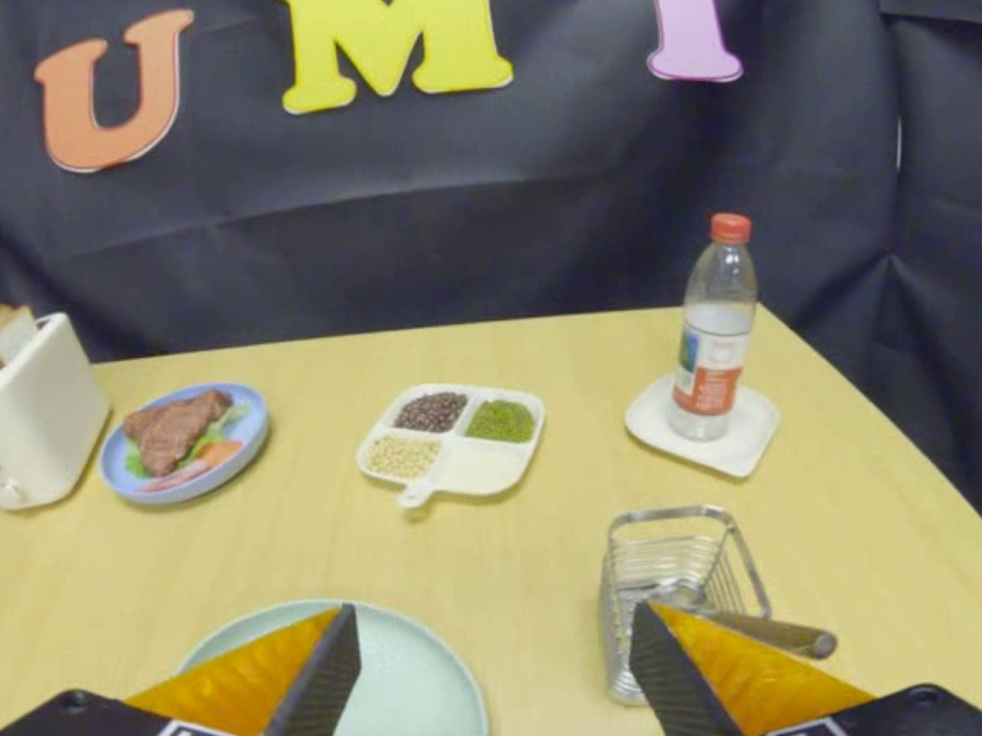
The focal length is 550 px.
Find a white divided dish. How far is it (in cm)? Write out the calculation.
Position in the image: (454, 444)
Endpoints: (361, 445), (539, 445)
Size in pixels = 539 - 361 = 178 px
Actual size: about 16.4 cm
Depth = focal length * actual size / size in pixels = 550 * 16.4 / 178 = 50.7 cm
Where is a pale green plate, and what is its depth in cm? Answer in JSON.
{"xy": [417, 735], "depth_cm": 24.8}
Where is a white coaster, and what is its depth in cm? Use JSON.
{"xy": [741, 448], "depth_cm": 47.3}
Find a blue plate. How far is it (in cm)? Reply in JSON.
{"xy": [243, 429], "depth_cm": 51.6}
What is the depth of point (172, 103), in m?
0.603
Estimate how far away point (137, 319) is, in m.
0.772
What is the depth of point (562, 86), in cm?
69.7
